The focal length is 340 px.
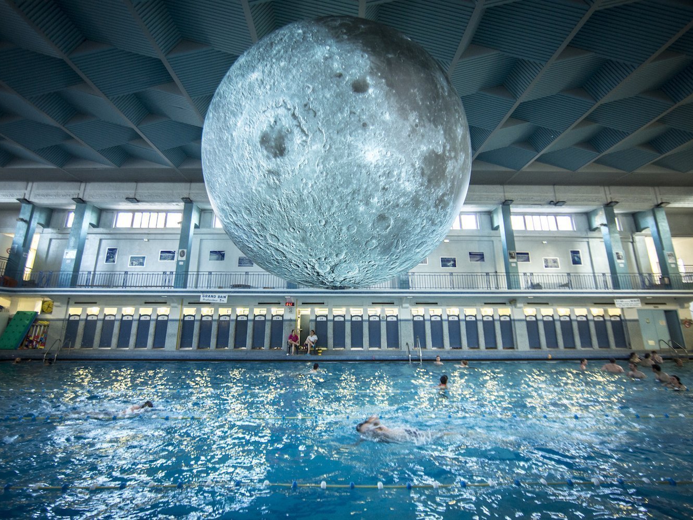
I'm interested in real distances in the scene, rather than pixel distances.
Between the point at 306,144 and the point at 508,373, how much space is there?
1459cm

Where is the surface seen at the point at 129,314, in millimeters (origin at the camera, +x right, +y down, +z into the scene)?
(-12362, 3105, 19042)

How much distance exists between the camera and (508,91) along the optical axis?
1360 cm

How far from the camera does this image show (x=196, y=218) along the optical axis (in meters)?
21.2

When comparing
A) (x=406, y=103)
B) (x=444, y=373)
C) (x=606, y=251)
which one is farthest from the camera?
(x=606, y=251)

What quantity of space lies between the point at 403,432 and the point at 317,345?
42.7ft

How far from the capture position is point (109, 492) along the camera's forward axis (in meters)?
3.96

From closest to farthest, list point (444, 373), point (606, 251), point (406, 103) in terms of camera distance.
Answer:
point (406, 103) < point (444, 373) < point (606, 251)

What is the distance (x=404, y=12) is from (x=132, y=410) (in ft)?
42.3

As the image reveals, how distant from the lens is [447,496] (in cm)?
411

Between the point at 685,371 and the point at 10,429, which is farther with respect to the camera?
the point at 685,371

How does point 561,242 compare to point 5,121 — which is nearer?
point 5,121

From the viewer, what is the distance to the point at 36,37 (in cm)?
1061

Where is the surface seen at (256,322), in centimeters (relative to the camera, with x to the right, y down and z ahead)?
(-518, 358, 1938)

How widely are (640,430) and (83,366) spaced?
18.5 m

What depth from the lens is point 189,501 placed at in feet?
12.6

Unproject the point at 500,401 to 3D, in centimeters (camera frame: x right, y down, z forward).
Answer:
(389, 357, 863)

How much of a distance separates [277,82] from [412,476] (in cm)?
512

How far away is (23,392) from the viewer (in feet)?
29.5

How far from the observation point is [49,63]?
1219cm

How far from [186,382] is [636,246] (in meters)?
27.0

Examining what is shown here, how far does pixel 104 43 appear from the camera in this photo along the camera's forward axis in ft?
37.6
